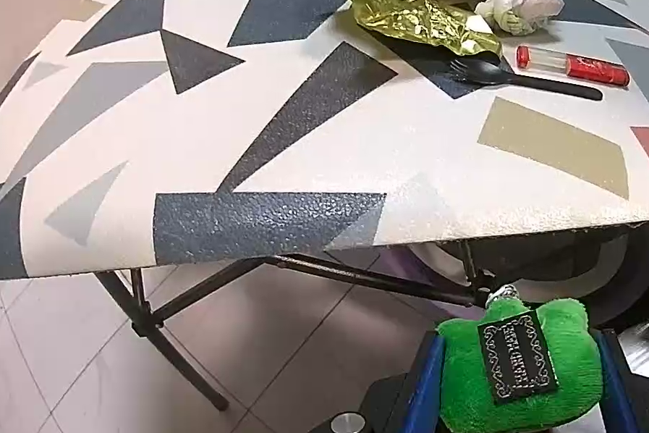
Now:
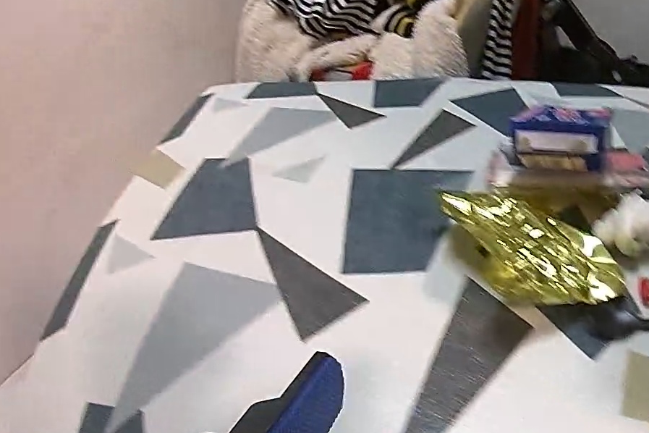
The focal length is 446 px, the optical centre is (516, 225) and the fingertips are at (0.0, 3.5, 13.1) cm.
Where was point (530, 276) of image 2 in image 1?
[398, 29]
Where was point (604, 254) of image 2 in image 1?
[483, 26]
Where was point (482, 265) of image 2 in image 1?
[358, 30]
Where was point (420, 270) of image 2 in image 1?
[299, 39]
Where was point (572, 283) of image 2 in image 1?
[440, 36]
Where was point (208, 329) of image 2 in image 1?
[99, 103]
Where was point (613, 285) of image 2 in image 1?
[486, 45]
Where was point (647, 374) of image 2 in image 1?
[513, 116]
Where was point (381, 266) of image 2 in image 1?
[265, 39]
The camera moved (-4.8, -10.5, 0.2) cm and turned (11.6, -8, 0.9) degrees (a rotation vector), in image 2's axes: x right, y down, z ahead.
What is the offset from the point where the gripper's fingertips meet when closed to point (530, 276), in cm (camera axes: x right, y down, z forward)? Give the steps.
Match in image 1: (398, 29)
Lens distortion: too large to triangulate
Depth ≈ 28.4 cm
Right of the camera = (x - centre x) * depth / focal length = (530 - 516) * 28.4 / 446 = 0.9 cm
Down from the camera = (y - centre y) * depth / focal length = (276 - 225) * 28.4 / 446 = 3.2 cm
From the fingertips = (right, down, depth) - fingertips = (0.9, 3.2, 28.4) - (0.0, 3.5, 13.1) = (0.9, -0.3, 15.3) cm
Between the fingers? no
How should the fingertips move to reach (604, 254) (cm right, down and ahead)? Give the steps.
Match in image 1: (483, 26)
Lens distortion: too large to triangulate
Depth ≈ 33.0 cm
Right of the camera = (x - centre x) * depth / focal length = (604 - 516) * 33.0 / 446 = 6.5 cm
Down from the camera = (y - centre y) * depth / focal length = (254 - 225) * 33.0 / 446 = 2.1 cm
From the fingertips = (right, down, depth) - fingertips = (6.5, 2.1, 33.0) - (0.0, 3.5, 13.1) = (6.5, -1.4, 19.9) cm
Between the fingers? no
